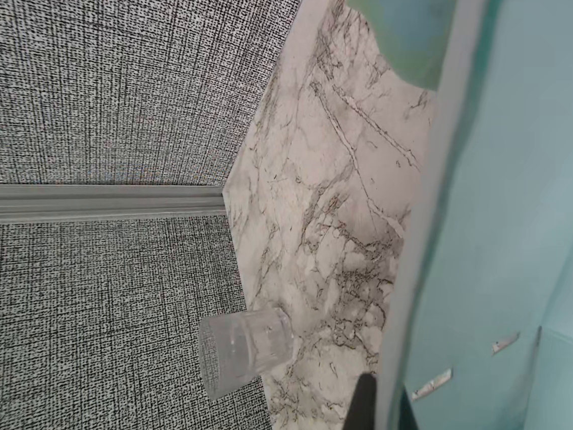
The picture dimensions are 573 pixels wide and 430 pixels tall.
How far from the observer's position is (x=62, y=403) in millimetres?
527

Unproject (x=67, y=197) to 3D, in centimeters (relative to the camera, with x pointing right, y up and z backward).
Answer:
(-31.6, 2.8, -62.0)

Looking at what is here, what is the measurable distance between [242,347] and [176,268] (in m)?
0.282

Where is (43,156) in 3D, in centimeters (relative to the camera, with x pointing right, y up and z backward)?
(-31.9, 7.8, -57.0)

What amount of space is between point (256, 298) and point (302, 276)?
15.1cm

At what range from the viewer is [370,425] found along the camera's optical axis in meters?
0.073

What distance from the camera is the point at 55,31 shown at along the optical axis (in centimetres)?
42.8

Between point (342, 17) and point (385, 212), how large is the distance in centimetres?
18.1

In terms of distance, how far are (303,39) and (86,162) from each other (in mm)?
389

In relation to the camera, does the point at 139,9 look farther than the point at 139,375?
No

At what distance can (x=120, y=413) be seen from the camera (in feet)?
1.761

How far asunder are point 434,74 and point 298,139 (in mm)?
224

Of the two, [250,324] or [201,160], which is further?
[201,160]

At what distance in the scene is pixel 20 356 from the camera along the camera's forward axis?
54.1 cm

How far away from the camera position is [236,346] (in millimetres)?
406

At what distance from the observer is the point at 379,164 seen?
27.5 centimetres

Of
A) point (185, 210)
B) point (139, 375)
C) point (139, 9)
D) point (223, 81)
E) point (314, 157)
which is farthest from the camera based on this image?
point (185, 210)

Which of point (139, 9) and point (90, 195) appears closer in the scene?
point (139, 9)

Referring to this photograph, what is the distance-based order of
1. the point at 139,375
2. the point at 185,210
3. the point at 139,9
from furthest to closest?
the point at 185,210, the point at 139,375, the point at 139,9

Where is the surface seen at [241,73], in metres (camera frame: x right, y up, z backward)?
(-0.056, 0.187, -0.502)

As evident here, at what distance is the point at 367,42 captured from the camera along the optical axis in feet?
0.924

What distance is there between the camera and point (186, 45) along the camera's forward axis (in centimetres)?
46.2

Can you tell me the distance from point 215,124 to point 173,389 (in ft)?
1.229
